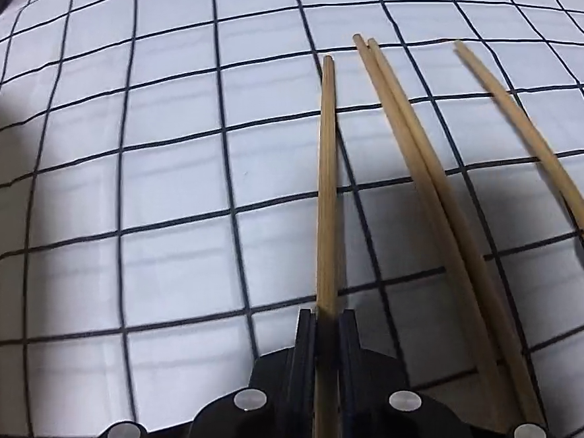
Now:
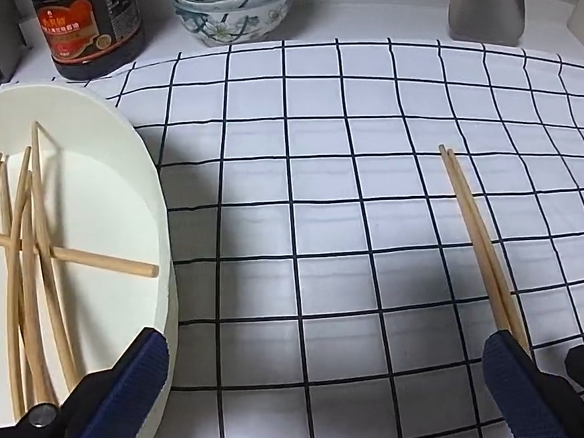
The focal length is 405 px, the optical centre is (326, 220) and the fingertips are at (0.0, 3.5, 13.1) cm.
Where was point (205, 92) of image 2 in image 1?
[44, 32]
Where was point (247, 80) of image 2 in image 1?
[91, 6]
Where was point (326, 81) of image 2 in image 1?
out of view
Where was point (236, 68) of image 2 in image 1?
out of view
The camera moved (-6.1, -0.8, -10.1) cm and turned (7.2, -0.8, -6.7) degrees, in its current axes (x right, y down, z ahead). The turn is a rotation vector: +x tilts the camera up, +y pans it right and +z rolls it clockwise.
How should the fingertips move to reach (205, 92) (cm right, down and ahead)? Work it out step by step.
Match in image 1: (44, 32)
Lens distortion: too large to triangulate
Depth by eye ~ 30.4 cm
Right of the camera ~ -9.7 cm
Down from the camera ~ -10.3 cm
Offset = (right, down, depth) - fingertips = (-9.7, -10.3, 30.4) - (0.0, 3.5, 13.1) = (-9.7, -13.8, 17.3) cm
Between the fingers? no
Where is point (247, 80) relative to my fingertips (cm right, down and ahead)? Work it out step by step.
Match in image 1: (91, 6)
Lens distortion: too large to triangulate
Depth by eye ~ 31.0 cm
Right of the camera ~ -6.4 cm
Down from the camera ~ -11.3 cm
Offset = (right, down, depth) - fingertips = (-6.4, -11.3, 31.0) - (0.0, 3.5, 13.1) = (-6.4, -14.8, 17.9) cm
Between the fingers? no
